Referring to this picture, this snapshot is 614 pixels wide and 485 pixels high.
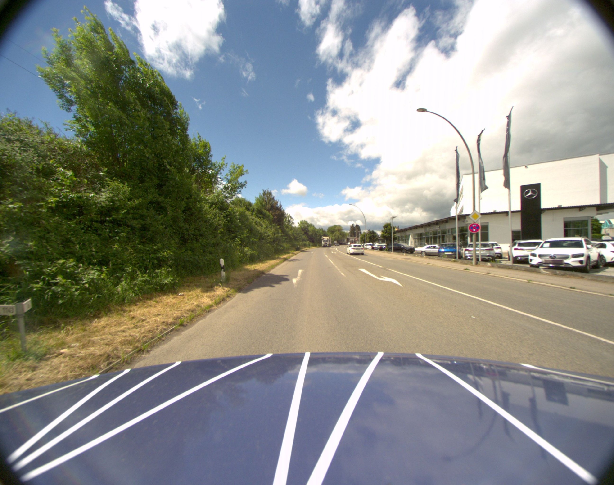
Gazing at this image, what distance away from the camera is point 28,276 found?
389cm

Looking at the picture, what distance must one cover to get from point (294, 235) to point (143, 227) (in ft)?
135

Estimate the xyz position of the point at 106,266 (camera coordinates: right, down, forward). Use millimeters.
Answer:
(-5573, 590, 5960)

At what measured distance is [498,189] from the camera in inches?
1120

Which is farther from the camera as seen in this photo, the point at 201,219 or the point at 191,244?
the point at 201,219

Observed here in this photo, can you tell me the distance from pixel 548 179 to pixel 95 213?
40.8 m

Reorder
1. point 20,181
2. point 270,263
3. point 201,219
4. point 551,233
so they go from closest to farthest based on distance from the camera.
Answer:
point 20,181 → point 201,219 → point 270,263 → point 551,233

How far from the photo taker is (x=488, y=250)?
15581 millimetres

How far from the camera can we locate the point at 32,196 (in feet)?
17.1

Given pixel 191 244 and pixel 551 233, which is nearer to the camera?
pixel 191 244

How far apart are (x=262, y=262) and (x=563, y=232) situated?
35088 mm

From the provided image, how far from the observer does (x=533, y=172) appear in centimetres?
2670

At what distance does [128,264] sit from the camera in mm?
6345

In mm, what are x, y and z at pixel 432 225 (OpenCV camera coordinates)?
(24283, -3737, 42089)

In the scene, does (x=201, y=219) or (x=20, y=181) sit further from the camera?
(x=201, y=219)

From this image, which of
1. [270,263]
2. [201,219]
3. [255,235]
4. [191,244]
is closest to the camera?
[191,244]

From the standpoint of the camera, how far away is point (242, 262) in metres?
13.6

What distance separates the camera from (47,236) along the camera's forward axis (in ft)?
15.9

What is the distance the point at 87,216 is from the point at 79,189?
1.87 metres

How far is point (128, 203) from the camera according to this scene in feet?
24.3

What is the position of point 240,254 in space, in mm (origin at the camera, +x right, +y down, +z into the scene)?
(-4516, 611, 14309)

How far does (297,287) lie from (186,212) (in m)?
7.62

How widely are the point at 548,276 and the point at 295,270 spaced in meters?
11.9
